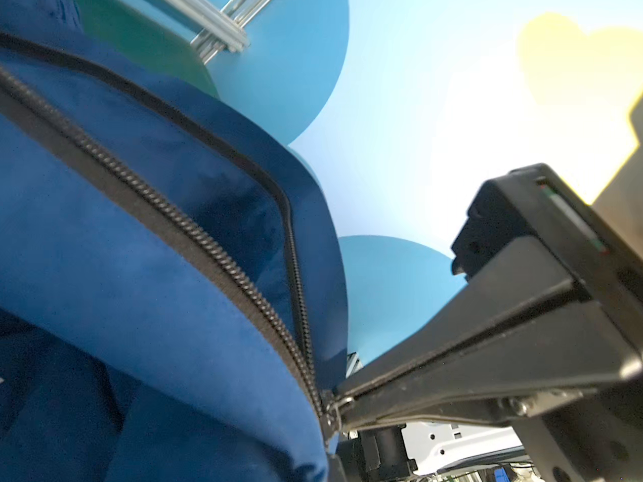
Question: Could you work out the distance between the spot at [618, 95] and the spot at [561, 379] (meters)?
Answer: Somewhere around 0.695 m.

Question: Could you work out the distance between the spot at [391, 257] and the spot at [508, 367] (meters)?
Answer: Somewhere around 0.644 m.

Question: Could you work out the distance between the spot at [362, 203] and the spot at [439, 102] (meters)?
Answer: Somewhere around 0.225 m.

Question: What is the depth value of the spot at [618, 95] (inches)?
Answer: I'd say 23.4 in.

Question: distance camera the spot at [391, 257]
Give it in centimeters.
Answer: That's 73.7 cm.

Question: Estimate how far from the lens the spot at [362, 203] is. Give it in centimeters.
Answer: The depth is 74.0 cm.

